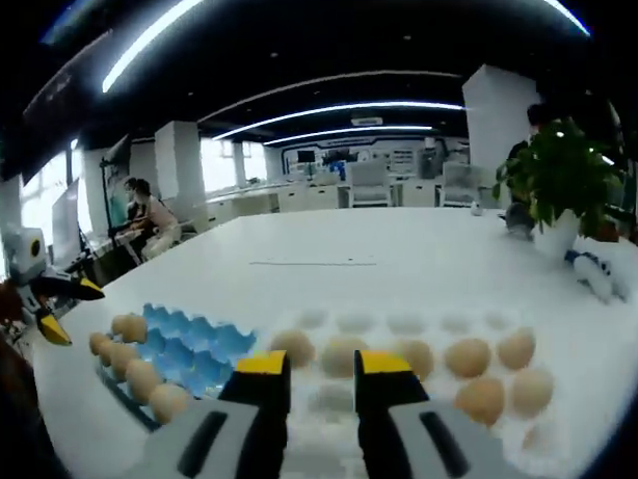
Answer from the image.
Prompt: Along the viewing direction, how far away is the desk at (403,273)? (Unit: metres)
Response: 0.363 metres

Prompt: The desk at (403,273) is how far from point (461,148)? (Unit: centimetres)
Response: 678.4 centimetres

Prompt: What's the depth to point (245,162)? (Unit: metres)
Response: 5.731 metres

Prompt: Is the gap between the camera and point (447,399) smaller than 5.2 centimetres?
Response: no

